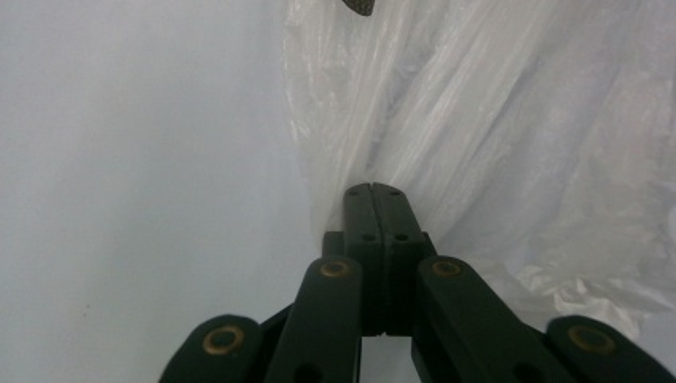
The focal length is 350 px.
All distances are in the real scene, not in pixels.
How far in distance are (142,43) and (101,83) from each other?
2.3 centimetres

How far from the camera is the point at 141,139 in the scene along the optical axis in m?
0.130

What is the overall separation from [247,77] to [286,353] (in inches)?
4.18

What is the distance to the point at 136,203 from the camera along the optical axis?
0.417 ft

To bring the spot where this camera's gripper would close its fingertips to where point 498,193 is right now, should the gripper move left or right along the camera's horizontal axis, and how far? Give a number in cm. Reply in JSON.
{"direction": "right", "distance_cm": 5.5}

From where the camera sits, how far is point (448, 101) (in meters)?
0.131

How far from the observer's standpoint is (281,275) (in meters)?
0.122

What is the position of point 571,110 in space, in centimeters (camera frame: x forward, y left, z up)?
(13.7, -9.3, 3.2)

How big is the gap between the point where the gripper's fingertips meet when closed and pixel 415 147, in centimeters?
3.3

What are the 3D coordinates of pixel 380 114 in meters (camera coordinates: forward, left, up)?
(0.129, -0.016, 0.029)

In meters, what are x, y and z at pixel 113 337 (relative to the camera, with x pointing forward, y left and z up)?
(0.121, 0.079, -0.051)

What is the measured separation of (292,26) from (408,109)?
51mm

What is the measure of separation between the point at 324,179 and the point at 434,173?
4.3 centimetres

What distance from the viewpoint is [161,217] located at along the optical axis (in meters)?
0.125

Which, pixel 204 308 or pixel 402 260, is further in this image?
pixel 204 308

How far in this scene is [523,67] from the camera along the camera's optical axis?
0.133m

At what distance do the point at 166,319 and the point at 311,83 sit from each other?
98mm

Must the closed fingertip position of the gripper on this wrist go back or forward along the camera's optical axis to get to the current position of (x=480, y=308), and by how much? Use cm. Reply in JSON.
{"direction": "back", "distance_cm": 5.4}

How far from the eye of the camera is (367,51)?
0.127m

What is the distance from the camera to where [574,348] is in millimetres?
53

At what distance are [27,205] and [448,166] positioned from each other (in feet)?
0.530

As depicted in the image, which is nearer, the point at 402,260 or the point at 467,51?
the point at 402,260

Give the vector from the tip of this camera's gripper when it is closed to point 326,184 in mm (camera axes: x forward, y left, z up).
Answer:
(9, 14, 10)

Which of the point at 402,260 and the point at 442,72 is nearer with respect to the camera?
the point at 402,260

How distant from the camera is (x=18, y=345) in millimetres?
124
